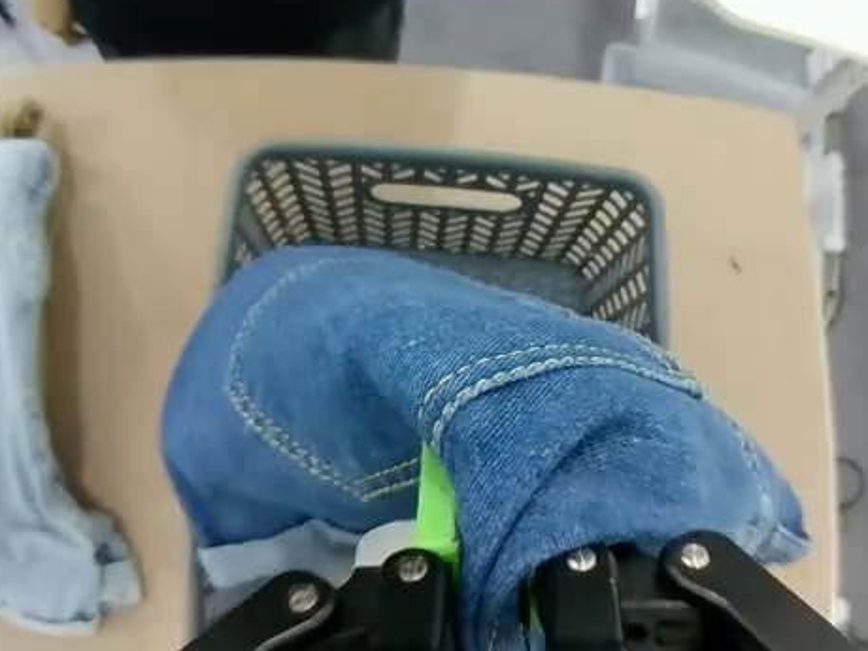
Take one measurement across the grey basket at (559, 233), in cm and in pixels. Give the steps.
Actual span ≈ 22.0 cm
Opposite edges: (230, 199), (664, 259)
Span in pixels = √((664 - 230)² + (259 - 199)²) = 438 px
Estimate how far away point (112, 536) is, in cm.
35.5
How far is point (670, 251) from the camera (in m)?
0.486
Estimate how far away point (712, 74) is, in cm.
146.5
